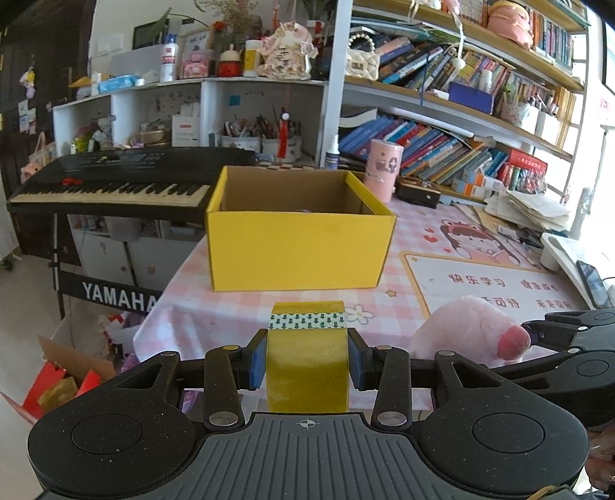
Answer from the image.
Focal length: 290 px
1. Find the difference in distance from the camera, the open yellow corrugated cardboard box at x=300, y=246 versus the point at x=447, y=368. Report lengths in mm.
279 mm
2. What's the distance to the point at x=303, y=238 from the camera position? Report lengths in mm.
354 mm
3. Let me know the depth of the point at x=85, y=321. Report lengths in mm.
1012 mm
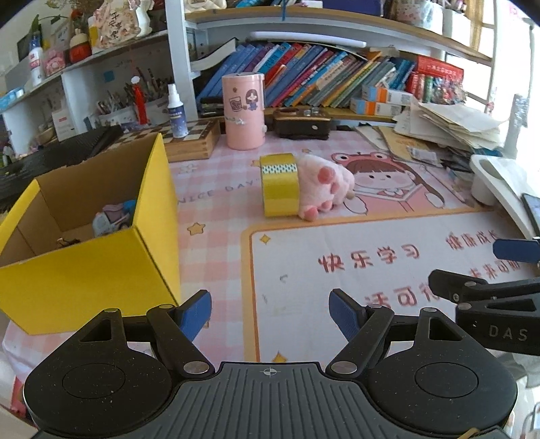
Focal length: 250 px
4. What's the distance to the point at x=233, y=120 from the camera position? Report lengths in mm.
470 mm
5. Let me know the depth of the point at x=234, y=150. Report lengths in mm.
513 mm
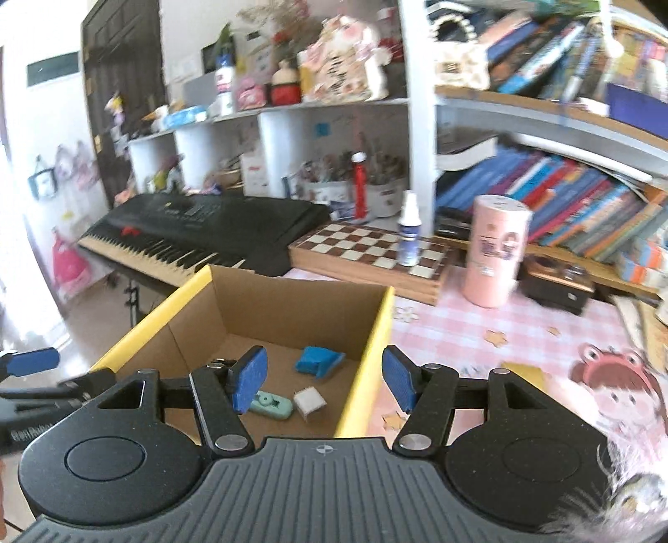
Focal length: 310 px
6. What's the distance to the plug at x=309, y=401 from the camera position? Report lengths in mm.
303 mm
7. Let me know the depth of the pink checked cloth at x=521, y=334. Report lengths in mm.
381 mm
